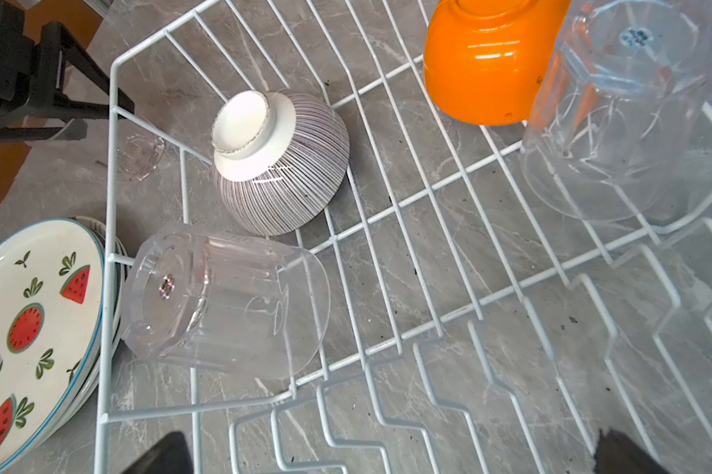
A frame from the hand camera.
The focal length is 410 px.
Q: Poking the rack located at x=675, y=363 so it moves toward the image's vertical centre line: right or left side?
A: right
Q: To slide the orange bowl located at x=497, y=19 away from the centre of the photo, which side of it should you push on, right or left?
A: left
